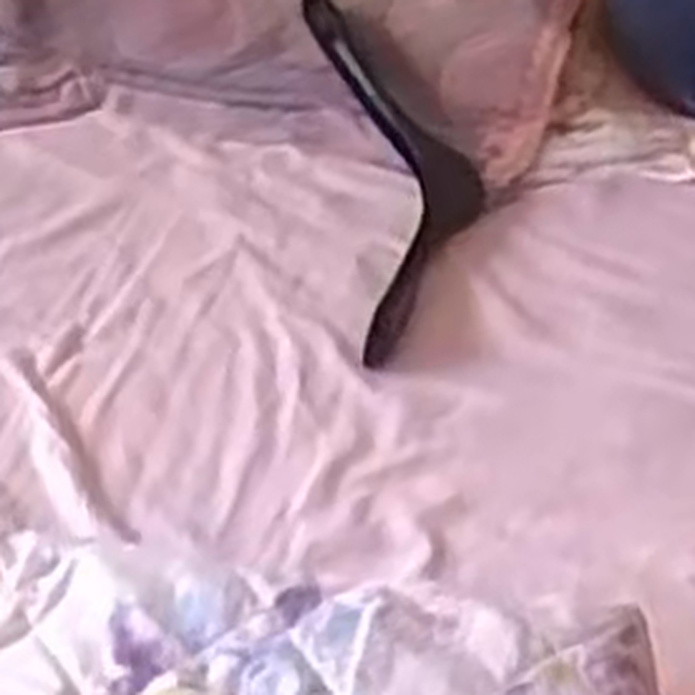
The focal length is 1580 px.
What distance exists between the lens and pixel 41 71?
56.49 inches

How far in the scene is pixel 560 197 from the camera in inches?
49.49

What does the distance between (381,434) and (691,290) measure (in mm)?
287

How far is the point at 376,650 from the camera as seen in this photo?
2.578ft

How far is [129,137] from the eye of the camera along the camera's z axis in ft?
4.447

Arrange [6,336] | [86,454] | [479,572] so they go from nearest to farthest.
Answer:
[479,572]
[86,454]
[6,336]

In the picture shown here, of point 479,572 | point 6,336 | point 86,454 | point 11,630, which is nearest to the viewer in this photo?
point 11,630

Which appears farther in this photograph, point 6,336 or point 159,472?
point 6,336

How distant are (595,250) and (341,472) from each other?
12.71 inches

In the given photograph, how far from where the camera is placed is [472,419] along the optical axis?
3.413 feet

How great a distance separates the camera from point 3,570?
865 millimetres

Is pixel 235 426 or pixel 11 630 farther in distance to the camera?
pixel 235 426

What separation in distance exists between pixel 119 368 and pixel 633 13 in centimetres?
65.1

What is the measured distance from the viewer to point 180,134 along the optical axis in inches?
54.17

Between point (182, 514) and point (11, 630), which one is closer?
point (11, 630)

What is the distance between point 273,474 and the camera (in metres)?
1.041

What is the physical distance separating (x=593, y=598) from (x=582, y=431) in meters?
0.148

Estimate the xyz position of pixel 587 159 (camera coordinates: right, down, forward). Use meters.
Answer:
(0.200, -0.155, 1.296)

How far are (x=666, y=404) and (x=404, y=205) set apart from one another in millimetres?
302

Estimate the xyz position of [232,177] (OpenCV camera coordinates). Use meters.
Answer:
(-0.095, -0.141, 1.304)

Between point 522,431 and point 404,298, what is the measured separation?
0.470 feet

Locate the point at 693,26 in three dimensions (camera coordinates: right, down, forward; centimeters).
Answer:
(33.1, -30.5, 147.5)

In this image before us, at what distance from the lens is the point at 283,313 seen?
1.151m
